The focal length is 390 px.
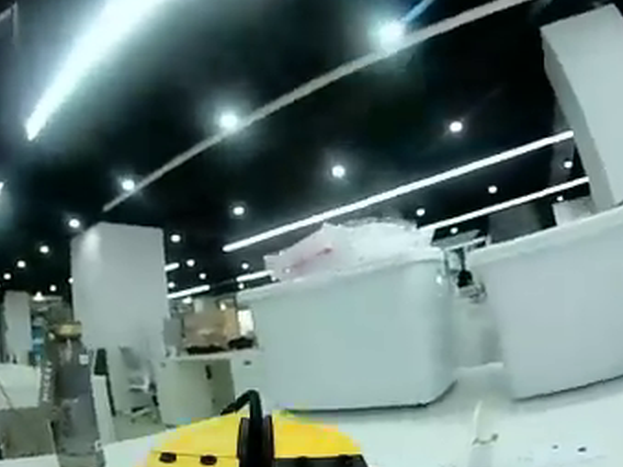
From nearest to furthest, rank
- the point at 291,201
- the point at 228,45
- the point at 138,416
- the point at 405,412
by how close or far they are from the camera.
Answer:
1. the point at 405,412
2. the point at 228,45
3. the point at 138,416
4. the point at 291,201

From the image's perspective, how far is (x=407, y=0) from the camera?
240.8 cm

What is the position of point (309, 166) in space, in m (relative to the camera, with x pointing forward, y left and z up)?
(4.824, 0.016, 0.839)

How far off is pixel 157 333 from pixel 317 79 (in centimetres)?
384.2

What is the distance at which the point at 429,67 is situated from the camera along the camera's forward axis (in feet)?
10.686

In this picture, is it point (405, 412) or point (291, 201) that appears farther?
point (291, 201)

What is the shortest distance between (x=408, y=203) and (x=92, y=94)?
4.450 meters

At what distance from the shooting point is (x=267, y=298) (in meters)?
0.804

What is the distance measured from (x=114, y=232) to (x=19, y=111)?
16.086 feet

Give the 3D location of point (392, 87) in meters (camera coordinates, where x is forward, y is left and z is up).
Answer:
(3.515, -0.804, 1.397)

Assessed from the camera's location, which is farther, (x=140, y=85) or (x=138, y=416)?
(x=138, y=416)

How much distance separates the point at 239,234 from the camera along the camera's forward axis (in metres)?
5.671

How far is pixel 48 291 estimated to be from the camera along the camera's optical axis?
4.811 metres

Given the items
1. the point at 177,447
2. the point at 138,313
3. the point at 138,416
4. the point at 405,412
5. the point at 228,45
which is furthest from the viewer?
the point at 138,313

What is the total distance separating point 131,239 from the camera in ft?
16.696

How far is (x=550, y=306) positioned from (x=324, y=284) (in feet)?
1.332

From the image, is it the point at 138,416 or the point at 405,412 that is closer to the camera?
the point at 405,412

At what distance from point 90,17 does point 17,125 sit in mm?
2078

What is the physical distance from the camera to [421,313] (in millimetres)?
648

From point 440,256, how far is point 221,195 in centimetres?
478.9

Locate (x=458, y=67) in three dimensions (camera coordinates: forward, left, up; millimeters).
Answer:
(3273, -1433, 1556)

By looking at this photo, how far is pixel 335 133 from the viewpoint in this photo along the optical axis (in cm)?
421.2

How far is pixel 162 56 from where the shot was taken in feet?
8.624
